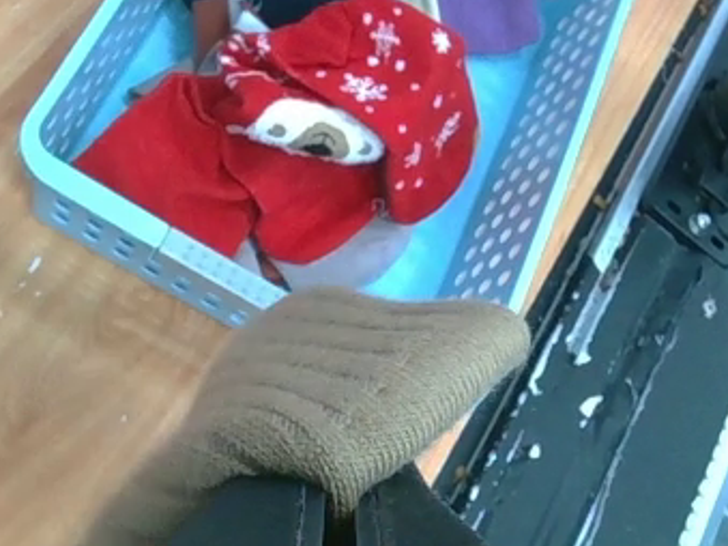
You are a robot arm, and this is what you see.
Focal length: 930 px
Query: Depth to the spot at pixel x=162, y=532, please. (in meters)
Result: 0.113 m
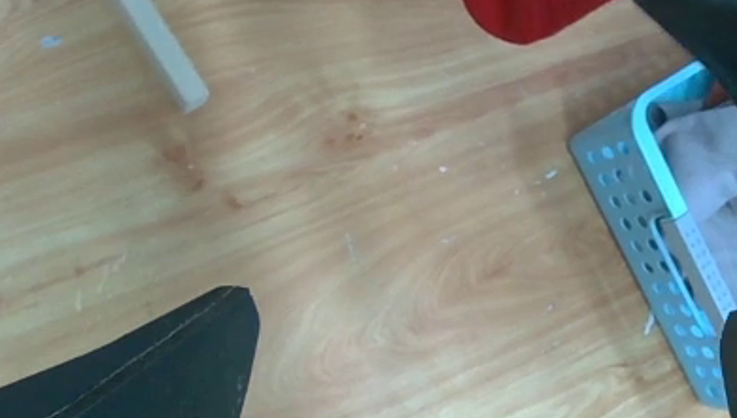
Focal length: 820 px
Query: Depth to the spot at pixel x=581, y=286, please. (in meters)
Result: 0.477 m
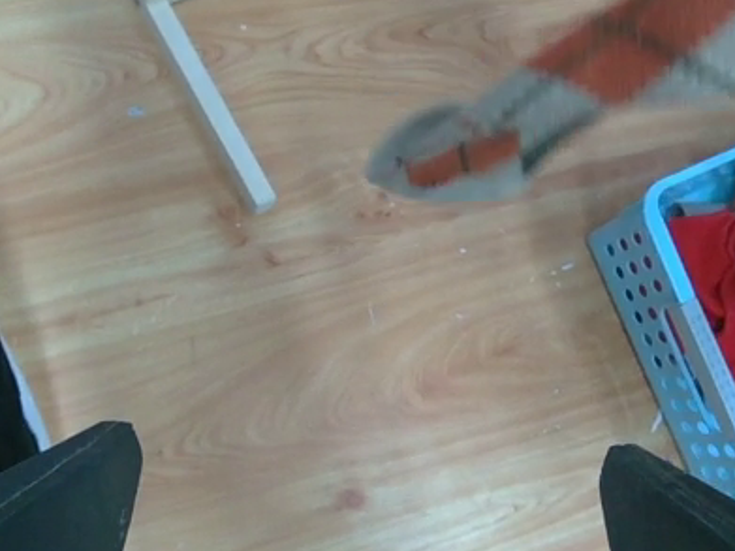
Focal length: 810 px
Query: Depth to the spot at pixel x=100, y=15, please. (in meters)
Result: 0.467 m
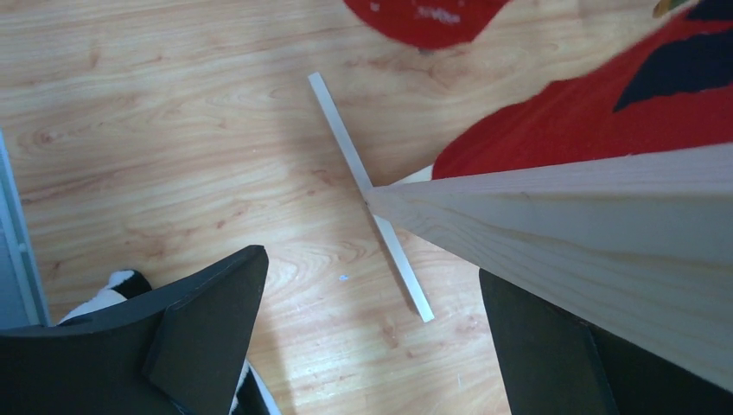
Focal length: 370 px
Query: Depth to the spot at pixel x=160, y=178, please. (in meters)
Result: 0.368 m
